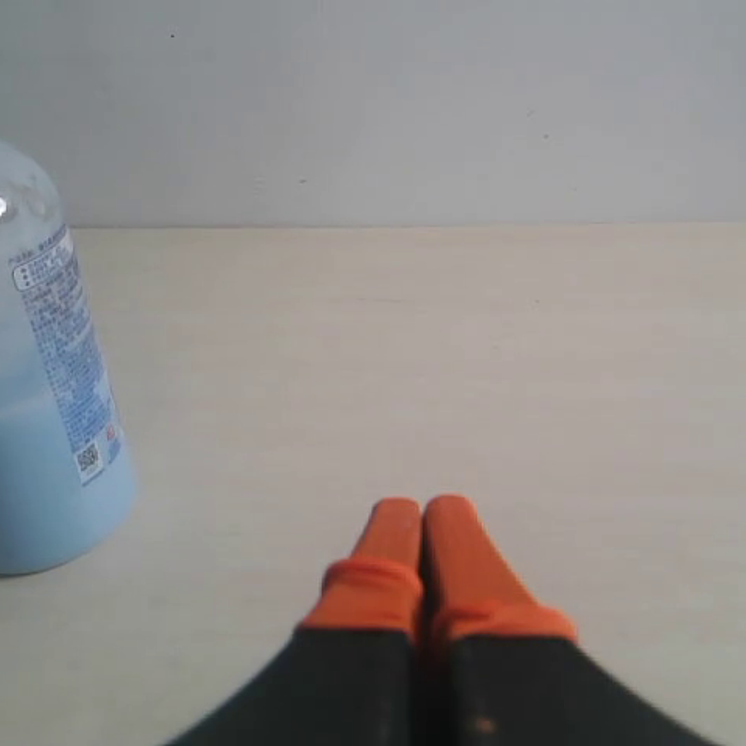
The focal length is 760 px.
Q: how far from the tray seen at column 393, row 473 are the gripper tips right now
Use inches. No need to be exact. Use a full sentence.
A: I'd need a view that shows the tray, and this one doesn't.
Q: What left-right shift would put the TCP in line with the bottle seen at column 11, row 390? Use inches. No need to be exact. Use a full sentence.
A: Lining my fingers up with the bottle seen at column 11, row 390 takes a sideways move of 6in to the left.
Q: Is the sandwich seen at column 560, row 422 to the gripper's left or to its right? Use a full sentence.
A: I can't see the sandwich here.
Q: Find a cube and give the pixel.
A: I don't see the cube anywhere in the frame.
